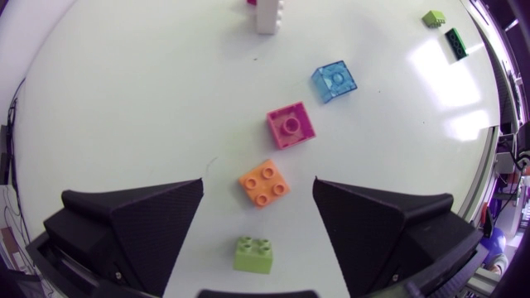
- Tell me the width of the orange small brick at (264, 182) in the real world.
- Roughly 3.4 cm
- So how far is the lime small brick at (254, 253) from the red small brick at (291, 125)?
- Roughly 11.1 cm
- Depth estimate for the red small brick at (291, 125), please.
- Roughly 15.3 cm
